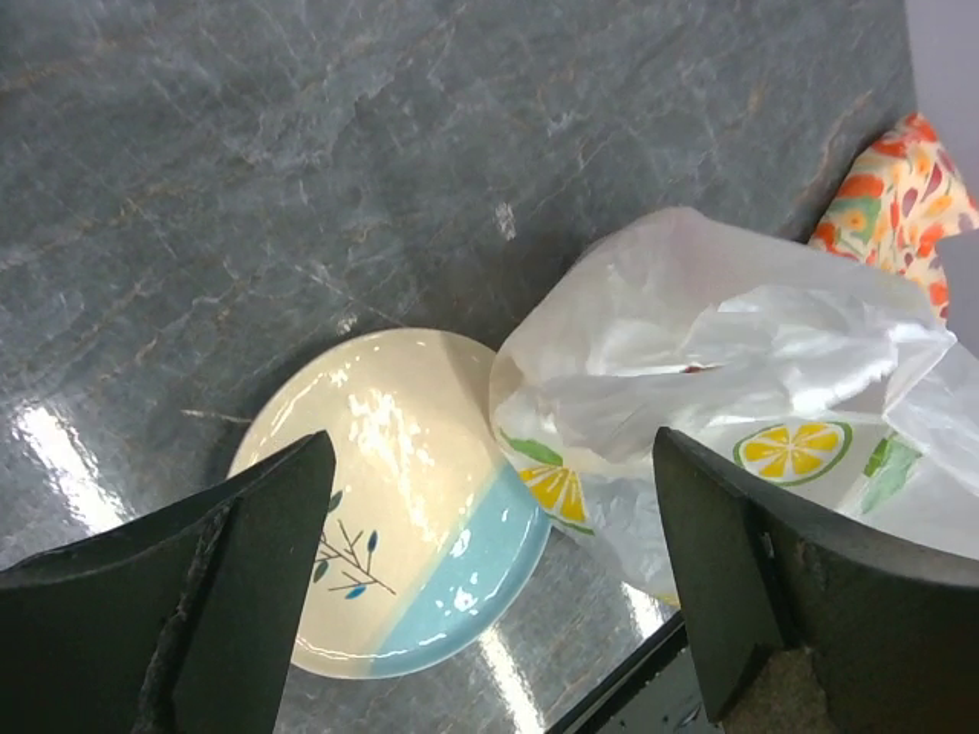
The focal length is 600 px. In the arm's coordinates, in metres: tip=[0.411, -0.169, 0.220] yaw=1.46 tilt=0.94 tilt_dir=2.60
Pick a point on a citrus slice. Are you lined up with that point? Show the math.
Citrus slice: at (780, 451)
Going straight down, the gripper lands at: (314, 387)
Error right in the image ≈ 0.176 m
Error up in the image ≈ -0.028 m
Image right, in the arm's axes = (cos(yaw), sin(yaw)) = (cos(1.46), sin(1.46)) = (0.111, 0.994)
Image up, in the arm's axes = (-sin(yaw), cos(yaw)) = (-0.994, 0.111)
Move = error right * image right + error up * image up = 0.176 * (0.111, 0.994) + (-0.028) * (-0.994, 0.111) = (0.047, 0.172) m
Target = tip + move = (0.411, -0.169) + (0.047, 0.172) = (0.458, 0.003) m
Length of the move = sqrt(0.047^2 + 0.172^2) = 0.178 m
Lined up (within 0.02 m)? 0.178 >= 0.02, so no
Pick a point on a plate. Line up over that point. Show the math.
Plate: at (433, 539)
Going straight down, the gripper lands at: (314, 387)
Error right in the image ≈ 0.071 m
Error up in the image ≈ -0.098 m
Image right, in the arm's axes = (cos(yaw), sin(yaw)) = (cos(1.46), sin(1.46)) = (0.111, 0.994)
Image up, in the arm's axes = (-sin(yaw), cos(yaw)) = (-0.994, 0.111)
Move = error right * image right + error up * image up = 0.071 * (0.111, 0.994) + (-0.098) * (-0.994, 0.111) = (0.105, 0.060) m
Target = tip + move = (0.411, -0.169) + (0.105, 0.060) = (0.516, -0.109) m
Length of the move = sqrt(0.105^2 + 0.060^2) = 0.121 m
Lined up before the move (within 0.02 m)? 0.121 >= 0.02, so no
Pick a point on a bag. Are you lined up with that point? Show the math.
Bag: at (806, 363)
Going straight down, the gripper lands at: (314, 387)
Error right in the image ≈ 0.179 m
Error up in the image ≈ 0.014 m
Image right, in the arm's axes = (cos(yaw), sin(yaw)) = (cos(1.46), sin(1.46)) = (0.111, 0.994)
Image up, in the arm's axes = (-sin(yaw), cos(yaw)) = (-0.994, 0.111)
Move = error right * image right + error up * image up = 0.179 * (0.111, 0.994) + 0.014 * (-0.994, 0.111) = (0.006, 0.179) m
Target = tip + move = (0.411, -0.169) + (0.006, 0.179) = (0.417, 0.010) m
Length of the move = sqrt(0.006^2 + 0.179^2) = 0.179 m
Lined up (within 0.02 m)? 0.179 >= 0.02, so no
